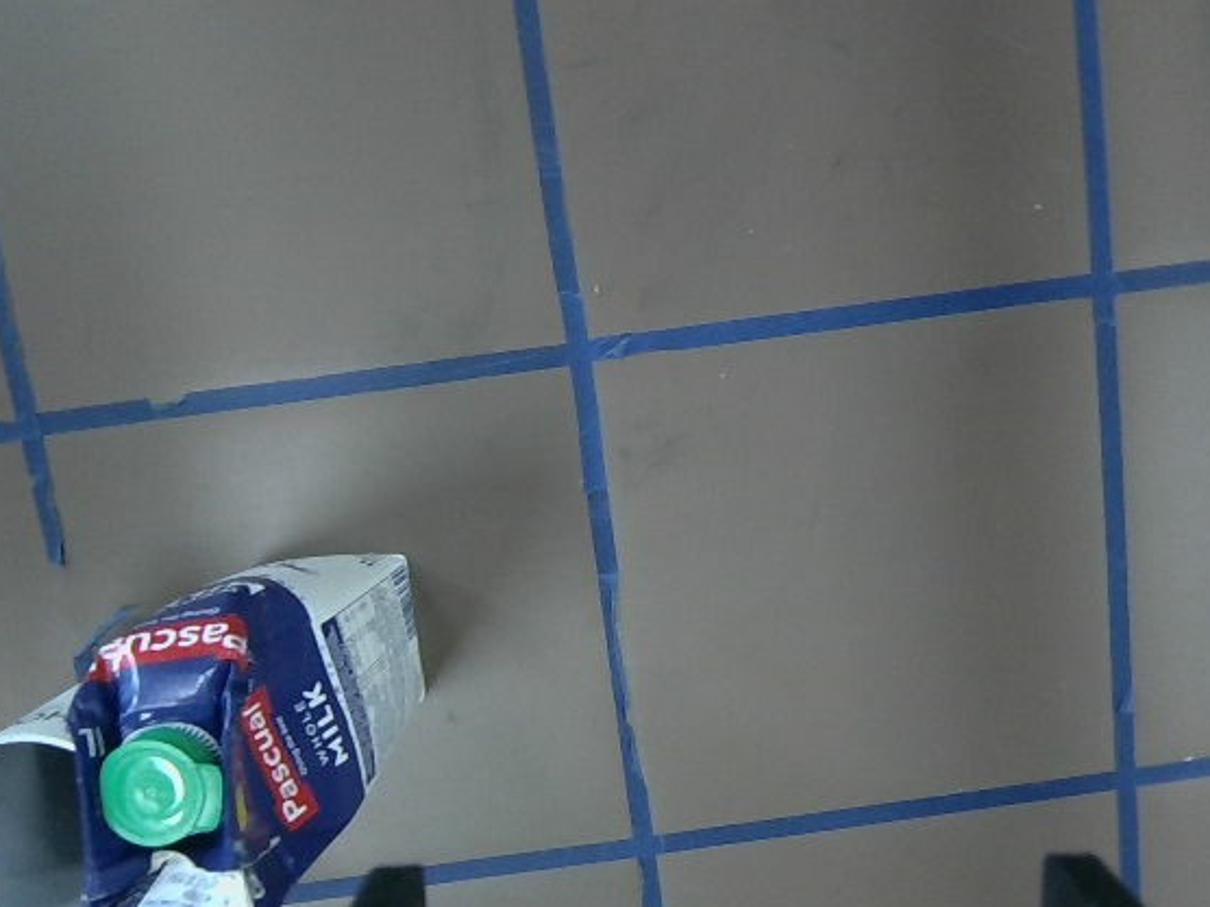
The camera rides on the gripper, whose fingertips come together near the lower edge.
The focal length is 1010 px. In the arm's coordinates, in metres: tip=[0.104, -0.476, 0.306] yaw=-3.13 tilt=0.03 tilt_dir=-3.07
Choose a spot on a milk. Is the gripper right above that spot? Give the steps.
Milk: pixel (247, 747)
Spot straight below the gripper: (661, 570)
Error right in the picture ~ -0.127 m
Error up in the picture ~ -0.022 m
Picture right, in the arm's axes = (cos(yaw), sin(yaw)) = (cos(-3.13), sin(-3.13)) = (-1.000, -0.012)
Picture up, in the arm's axes = (-sin(yaw), cos(yaw)) = (0.012, -1.000)
Move = error right * picture right + error up * picture up = -0.127 * (-1.000, -0.012) + (-0.022) * (0.012, -1.000) = (0.127, 0.024) m
New position = tip + move = (0.104, -0.476) + (0.127, 0.024) = (0.231, -0.452) m
Length of the move = sqrt(0.127**2 + 0.024**2) = 0.129 m
Lined up (within 0.02 m)? 0.129 >= 0.02, so no
